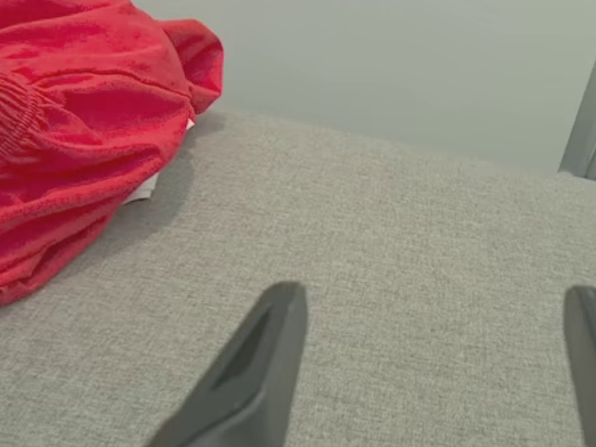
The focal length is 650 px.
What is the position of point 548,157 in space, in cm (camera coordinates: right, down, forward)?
(29.8, -8.0, 74.3)

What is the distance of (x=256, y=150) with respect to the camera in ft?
1.38

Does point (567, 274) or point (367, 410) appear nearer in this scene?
point (367, 410)

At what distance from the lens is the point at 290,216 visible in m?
0.35

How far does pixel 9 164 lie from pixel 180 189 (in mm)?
106

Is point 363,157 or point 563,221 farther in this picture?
point 363,157

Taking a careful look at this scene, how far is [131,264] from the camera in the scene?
1.007 ft

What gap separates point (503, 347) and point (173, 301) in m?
0.14

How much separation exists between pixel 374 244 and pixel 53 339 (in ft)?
0.50

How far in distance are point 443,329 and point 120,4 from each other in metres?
0.23

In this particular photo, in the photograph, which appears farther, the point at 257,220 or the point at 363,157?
the point at 363,157

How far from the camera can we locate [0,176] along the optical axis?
0.892ft

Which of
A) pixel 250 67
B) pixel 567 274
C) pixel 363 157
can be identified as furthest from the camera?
pixel 250 67

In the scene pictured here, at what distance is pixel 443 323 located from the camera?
28.1 cm

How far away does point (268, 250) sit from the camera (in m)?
0.32

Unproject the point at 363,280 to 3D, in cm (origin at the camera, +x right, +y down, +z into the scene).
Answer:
(3.1, 2.6, 30.5)

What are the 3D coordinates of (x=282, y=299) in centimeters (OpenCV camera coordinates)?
(-0.2, 1.2, 10.0)

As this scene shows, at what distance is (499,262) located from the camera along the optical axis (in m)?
0.33

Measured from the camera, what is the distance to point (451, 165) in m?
0.44

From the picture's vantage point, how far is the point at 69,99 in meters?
0.29

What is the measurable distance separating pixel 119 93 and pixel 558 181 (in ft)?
0.95

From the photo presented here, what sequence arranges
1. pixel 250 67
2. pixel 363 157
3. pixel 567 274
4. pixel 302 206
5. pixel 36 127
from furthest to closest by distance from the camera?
pixel 250 67
pixel 363 157
pixel 302 206
pixel 567 274
pixel 36 127
